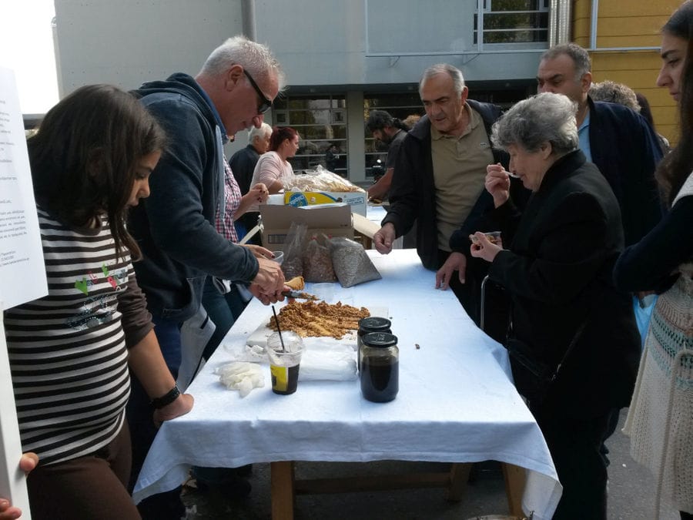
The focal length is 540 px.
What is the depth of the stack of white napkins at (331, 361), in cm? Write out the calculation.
Edge pixels: (301, 359), (356, 359)
Real span ≈ 15.3 cm
Apparent span = 356 − 301 = 55 px
Distance from the camera = focal length × real span / apparent span = 540 × 15.3 / 55 = 150.2 cm
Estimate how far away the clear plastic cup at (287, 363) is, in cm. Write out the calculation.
Edge pixels: (284, 331), (284, 395)
Real span ≈ 16.5 cm
Apparent span = 395 − 331 = 64 px
Distance from the camera = focal length × real span / apparent span = 540 × 16.5 / 64 = 139.2 cm
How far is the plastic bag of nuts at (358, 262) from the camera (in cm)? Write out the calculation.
Edge pixels: (339, 237), (353, 286)
Real span ≈ 24.0 cm
Apparent span = √((353 − 339)² + (286 − 237)²) = 51 px
Distance from the camera = focal length × real span / apparent span = 540 × 24.0 / 51 = 254.1 cm
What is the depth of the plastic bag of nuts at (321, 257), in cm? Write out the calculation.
Edge pixels: (319, 232), (319, 282)
Real span ≈ 23.8 cm
Apparent span = 282 − 232 = 50 px
Distance from the camera = focal length × real span / apparent span = 540 × 23.8 / 50 = 257.0 cm
